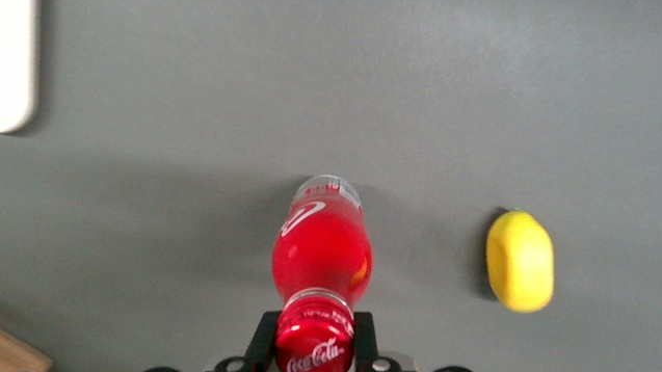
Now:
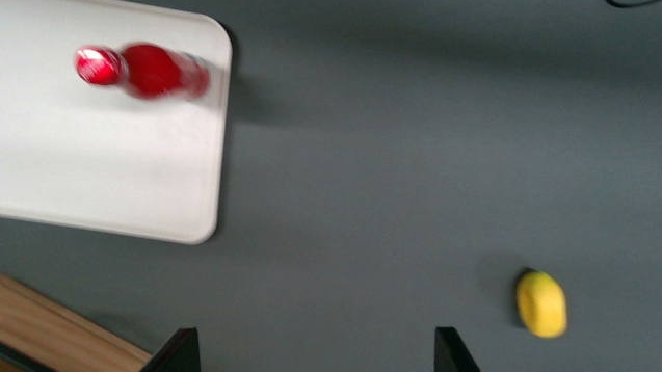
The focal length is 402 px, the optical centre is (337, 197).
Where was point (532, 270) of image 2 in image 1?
[509, 210]
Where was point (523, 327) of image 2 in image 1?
[492, 298]
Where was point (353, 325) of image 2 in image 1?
[244, 279]
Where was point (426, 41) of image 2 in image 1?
out of view
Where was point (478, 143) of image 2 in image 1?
[434, 3]
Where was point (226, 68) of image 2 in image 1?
out of view
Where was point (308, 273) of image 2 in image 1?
[176, 195]
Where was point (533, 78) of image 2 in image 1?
out of view
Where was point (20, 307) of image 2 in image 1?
out of view
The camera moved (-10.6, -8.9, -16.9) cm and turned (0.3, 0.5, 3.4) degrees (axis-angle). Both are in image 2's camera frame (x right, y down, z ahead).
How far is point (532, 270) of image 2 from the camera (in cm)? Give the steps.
In image 1: (509, 210)
Lens distortion: small
Without the rotation = (509, 210) rotated by (-0.3, -0.5, -3.4) degrees = (505, 202)
Disparity in y = 202 - 270 = -68 px
Pixels from centre = 202 - 197 = 5 px
Depth = (focal length × move down - pixels from centre × move ahead) / disparity = (402 × (-8.9) - 5 × (-16.9)) / (-68) = (-3577.8 - (-84.5)) / (-68) = -3493.3 / (-68) = 51.4 cm
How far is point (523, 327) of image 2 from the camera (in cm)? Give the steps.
In image 1: (492, 298)
Lens distortion: small
Without the rotation = (492, 298) rotated by (-0.3, -0.5, -3.4) degrees = (494, 291)
Disparity in y = 291 - 327 = -36 px
Pixels from centre = 291 - 197 = 94 px
Depth = (focal length × move down - pixels from centre × move ahead) / disparity = (402 × (-8.9) - 94 × (-16.9)) / (-36) = (-3577.8 - (-1588.6)) / (-36) = -1989.2 / (-36) = 55.3 cm
